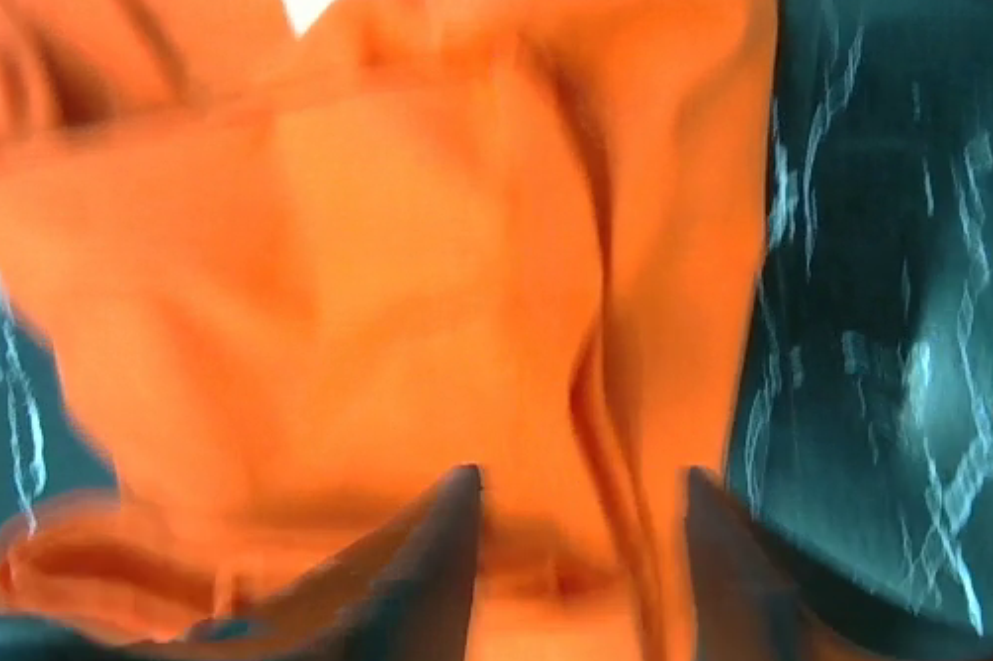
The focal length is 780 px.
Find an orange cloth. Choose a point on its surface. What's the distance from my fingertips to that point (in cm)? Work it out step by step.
Where the fingertips would meet: at (578, 483), depth ≈ 14.9 cm
Orange cloth: at (446, 230), depth ≈ 17.9 cm
Ahead = object depth - fingertip depth = 17.9 - 14.9 = 3.0 cm
Right of the fingertips ≈ -3.1 cm
Down from the fingertips ≈ -5.4 cm
Distance = sqrt(ahead^2 + right^2 + down^2) = sqrt(3.0^2 + (-3.1)^2 + (-5.4)^2) = 6.9 cm
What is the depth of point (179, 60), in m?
0.205
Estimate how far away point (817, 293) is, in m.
0.173
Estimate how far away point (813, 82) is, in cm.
16.4
